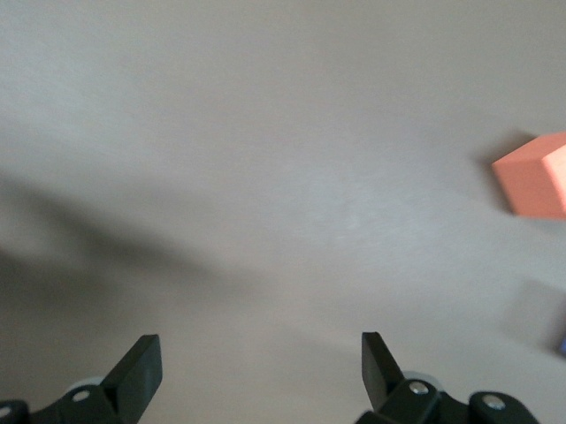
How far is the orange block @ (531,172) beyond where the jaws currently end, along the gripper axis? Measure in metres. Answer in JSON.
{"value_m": 0.146}
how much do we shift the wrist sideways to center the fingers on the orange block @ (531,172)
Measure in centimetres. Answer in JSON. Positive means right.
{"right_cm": 23.2}
